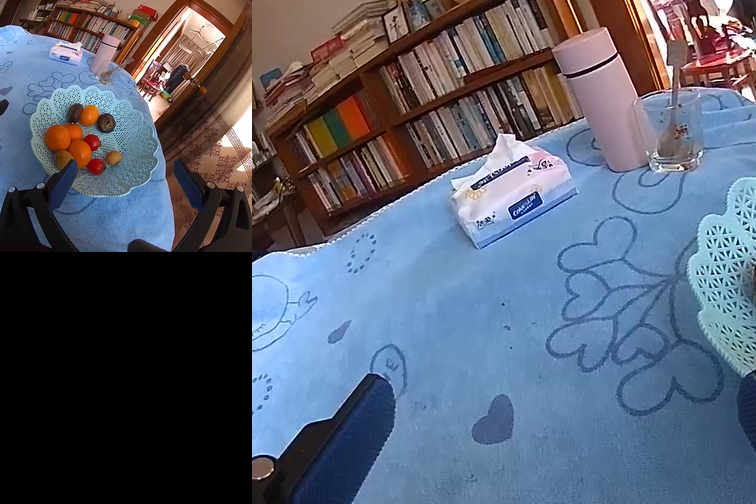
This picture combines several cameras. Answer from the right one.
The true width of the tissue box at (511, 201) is 0.125 meters.
